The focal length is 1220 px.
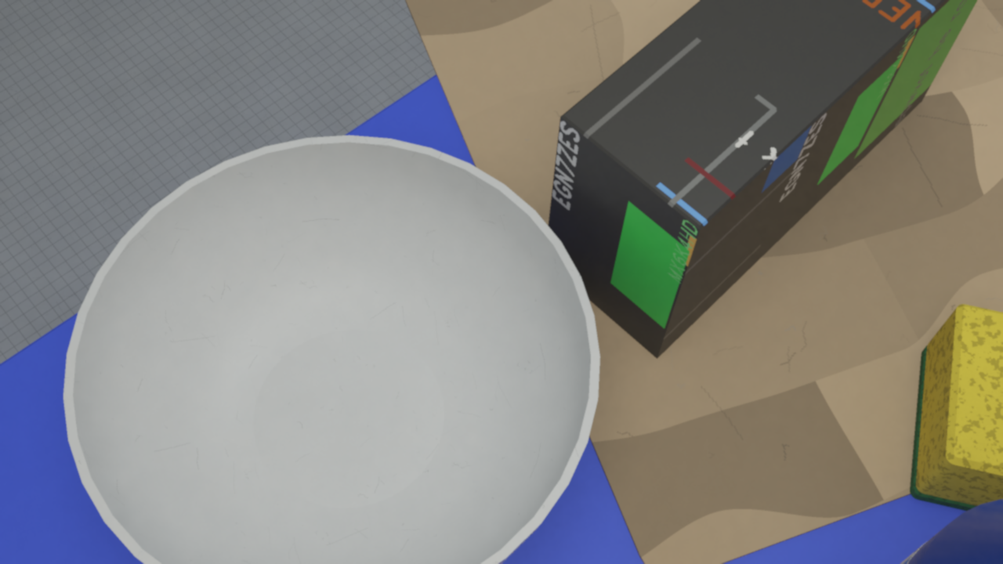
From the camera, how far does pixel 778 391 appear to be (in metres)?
0.458

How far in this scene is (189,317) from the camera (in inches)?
17.56

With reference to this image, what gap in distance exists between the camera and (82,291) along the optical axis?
4.003 ft

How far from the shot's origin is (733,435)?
449 mm

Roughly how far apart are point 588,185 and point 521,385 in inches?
3.11

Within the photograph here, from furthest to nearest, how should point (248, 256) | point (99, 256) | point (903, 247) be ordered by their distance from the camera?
point (99, 256), point (903, 247), point (248, 256)

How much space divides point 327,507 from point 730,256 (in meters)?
0.169

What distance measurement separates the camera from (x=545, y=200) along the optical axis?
1.623 feet

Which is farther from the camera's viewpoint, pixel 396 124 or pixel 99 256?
pixel 99 256

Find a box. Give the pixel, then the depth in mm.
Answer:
(730, 143), 390 mm

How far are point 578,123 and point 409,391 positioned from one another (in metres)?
0.124

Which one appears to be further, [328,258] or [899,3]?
[328,258]

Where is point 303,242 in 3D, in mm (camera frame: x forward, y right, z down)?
(462, -75, -15)

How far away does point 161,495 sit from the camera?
41.1 cm

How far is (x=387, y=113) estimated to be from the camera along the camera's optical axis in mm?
515

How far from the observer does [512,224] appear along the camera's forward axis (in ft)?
1.436

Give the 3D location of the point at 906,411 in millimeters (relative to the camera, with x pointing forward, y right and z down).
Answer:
(455, 151, 48)

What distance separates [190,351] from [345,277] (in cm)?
6.4
